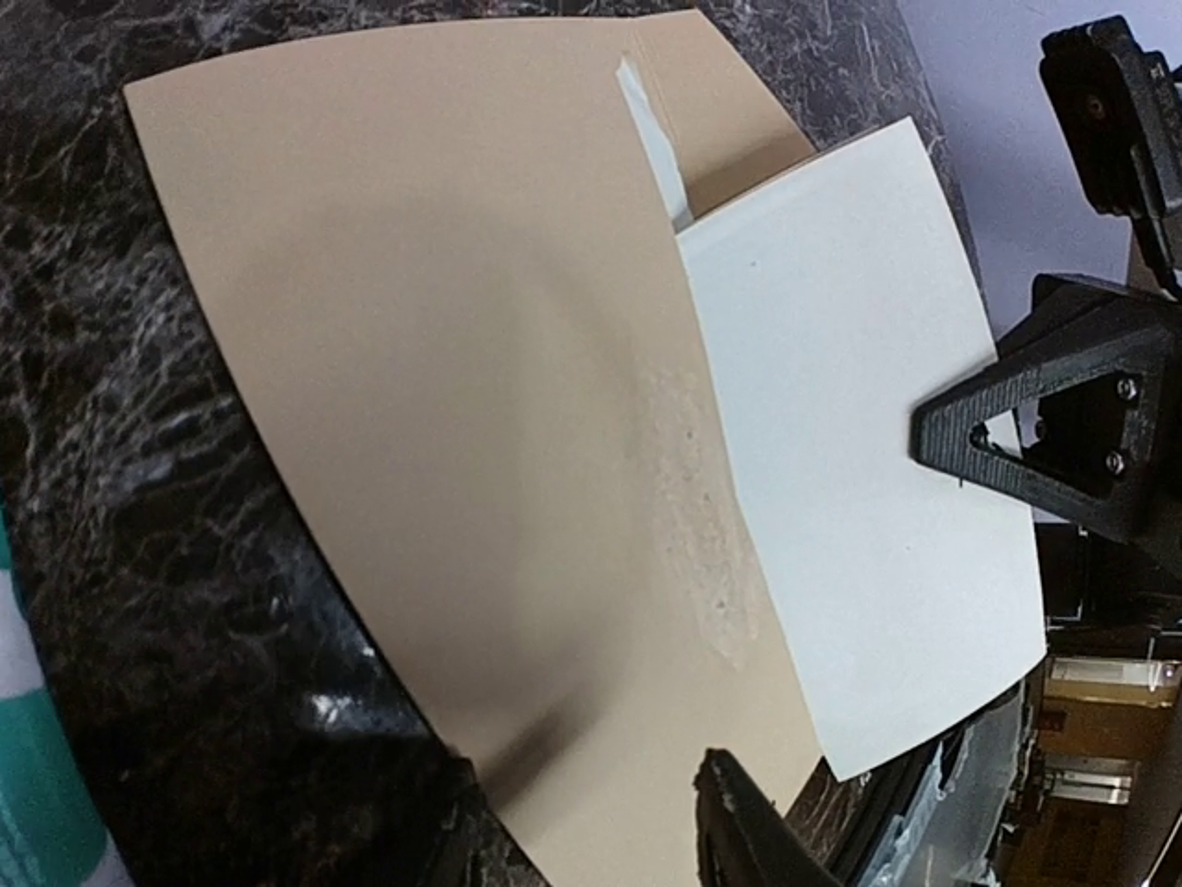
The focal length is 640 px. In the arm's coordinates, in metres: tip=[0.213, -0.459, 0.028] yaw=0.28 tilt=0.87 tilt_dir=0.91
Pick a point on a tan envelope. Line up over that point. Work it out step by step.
Tan envelope: pixel (425, 235)
Where the gripper would land: (533, 756)
Offset right in the picture ≈ -0.021 m
Offset up in the picture ≈ 0.087 m
Picture right, in the arm's axes = (cos(yaw), sin(yaw)) = (cos(0.28), sin(0.28)) = (0.961, 0.276)
Picture up, in the arm's axes = (-sin(yaw), cos(yaw)) = (-0.276, 0.961)
Move = offset right * picture right + offset up * picture up = -0.021 * (0.961, 0.276) + 0.087 * (-0.276, 0.961) = (-0.044, 0.078) m
New position = tip + move = (0.213, -0.459) + (-0.044, 0.078) = (0.169, -0.381) m
Length of the move = sqrt((-0.044)^2 + 0.078^2) = 0.090 m
Lined up already (within 0.02 m)? 0.090 >= 0.02, so no
